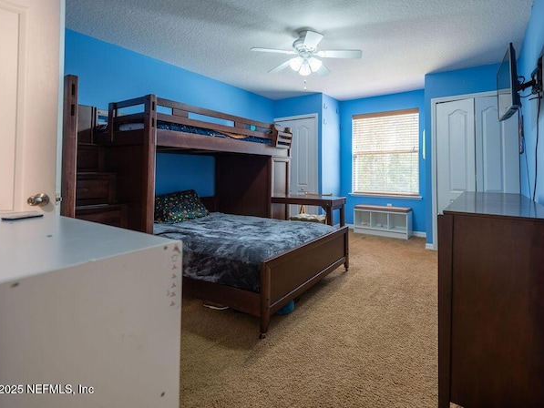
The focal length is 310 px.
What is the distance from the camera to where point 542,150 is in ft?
6.81

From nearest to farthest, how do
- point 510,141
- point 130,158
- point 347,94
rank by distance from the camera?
point 130,158
point 510,141
point 347,94

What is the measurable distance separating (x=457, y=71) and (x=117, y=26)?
4019 mm

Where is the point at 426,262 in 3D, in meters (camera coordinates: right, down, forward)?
(1.81, 0.69, 3.55)

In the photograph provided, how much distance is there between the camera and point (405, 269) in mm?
3322

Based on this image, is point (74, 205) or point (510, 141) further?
point (510, 141)

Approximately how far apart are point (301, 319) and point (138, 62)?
3303 millimetres

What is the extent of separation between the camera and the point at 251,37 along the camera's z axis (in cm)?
315

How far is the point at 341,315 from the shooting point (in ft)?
7.31

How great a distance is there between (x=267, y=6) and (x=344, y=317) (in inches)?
101

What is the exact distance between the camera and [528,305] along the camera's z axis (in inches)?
40.1

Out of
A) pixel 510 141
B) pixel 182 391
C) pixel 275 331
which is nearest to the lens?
pixel 182 391

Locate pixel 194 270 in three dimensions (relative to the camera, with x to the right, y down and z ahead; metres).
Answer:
(-0.57, 0.50, 2.29)

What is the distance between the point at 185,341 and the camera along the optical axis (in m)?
1.91

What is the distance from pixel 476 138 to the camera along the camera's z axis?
3.81 meters

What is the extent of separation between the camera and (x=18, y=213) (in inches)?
40.9

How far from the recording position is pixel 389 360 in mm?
1689

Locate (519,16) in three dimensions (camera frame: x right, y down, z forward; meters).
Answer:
(2.19, -1.65, 2.67)

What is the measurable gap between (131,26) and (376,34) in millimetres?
2376

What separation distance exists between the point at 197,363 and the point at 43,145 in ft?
4.25

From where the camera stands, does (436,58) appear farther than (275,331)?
Yes

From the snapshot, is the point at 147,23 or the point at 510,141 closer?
the point at 147,23

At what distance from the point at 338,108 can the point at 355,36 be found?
102 inches
